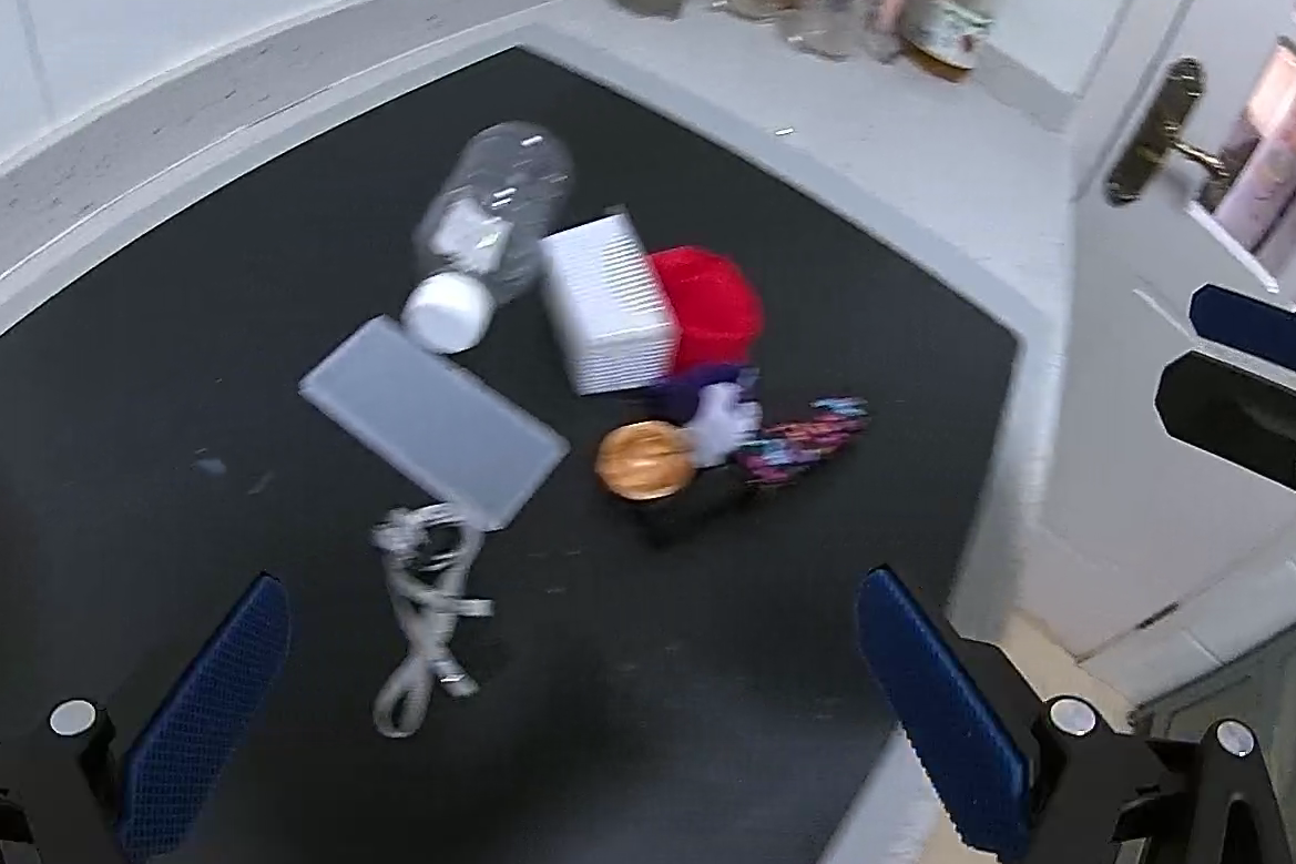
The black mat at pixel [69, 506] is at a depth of 23.1 cm.
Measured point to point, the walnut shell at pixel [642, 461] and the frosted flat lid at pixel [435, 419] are 8.7 cm apart.
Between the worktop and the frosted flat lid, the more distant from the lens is the worktop.
